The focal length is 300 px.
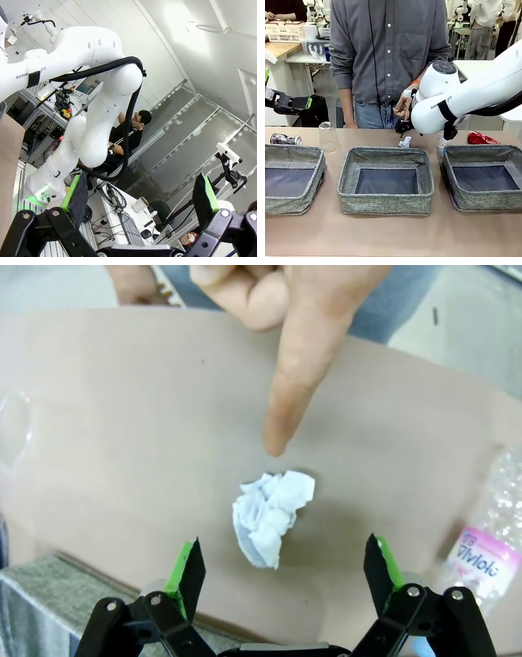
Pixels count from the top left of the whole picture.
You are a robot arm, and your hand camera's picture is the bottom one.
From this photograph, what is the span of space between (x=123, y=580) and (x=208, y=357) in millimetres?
205

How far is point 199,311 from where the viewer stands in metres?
0.229

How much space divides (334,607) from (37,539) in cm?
30.5

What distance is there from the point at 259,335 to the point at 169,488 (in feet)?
0.459

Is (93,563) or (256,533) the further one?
(93,563)

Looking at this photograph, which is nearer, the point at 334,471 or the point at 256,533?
the point at 256,533

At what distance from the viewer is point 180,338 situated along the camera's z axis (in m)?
0.231

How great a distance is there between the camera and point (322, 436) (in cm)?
21.2

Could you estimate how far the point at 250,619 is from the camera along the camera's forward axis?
0.716 ft

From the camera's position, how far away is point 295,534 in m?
0.214

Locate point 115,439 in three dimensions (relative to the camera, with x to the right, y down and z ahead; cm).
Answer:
(-12.5, -2.6, 23.9)

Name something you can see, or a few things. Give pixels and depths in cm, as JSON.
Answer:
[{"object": "crumpled white tissue", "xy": [271, 509], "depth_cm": 17.9}]

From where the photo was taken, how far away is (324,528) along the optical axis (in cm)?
21.1

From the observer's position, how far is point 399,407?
204mm

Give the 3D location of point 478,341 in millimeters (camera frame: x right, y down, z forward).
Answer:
(910, -530, 920)

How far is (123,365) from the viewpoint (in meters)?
0.239

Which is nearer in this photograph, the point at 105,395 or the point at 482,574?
the point at 482,574

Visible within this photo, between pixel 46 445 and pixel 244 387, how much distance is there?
0.702ft
